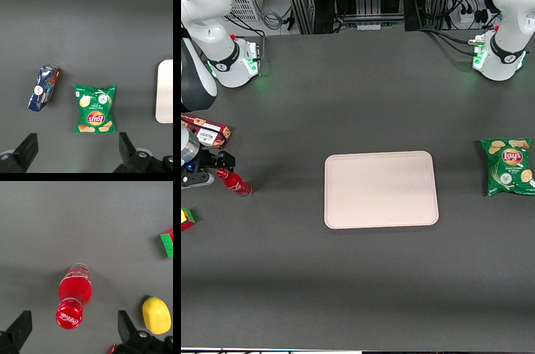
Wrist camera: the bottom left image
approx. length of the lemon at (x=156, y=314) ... 80 mm
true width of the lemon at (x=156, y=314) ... 57 mm
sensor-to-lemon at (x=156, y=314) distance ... 306 mm
